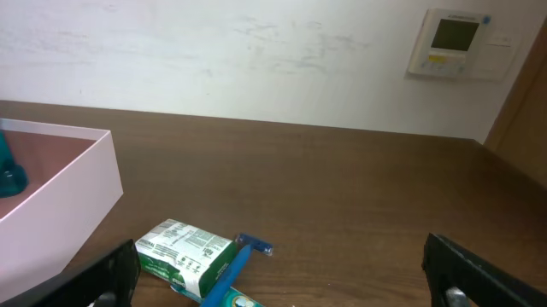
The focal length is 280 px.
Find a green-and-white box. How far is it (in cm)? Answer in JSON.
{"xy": [186, 255], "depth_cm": 24.7}
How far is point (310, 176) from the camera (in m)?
0.455
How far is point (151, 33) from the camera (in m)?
0.529
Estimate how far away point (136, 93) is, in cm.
58.6
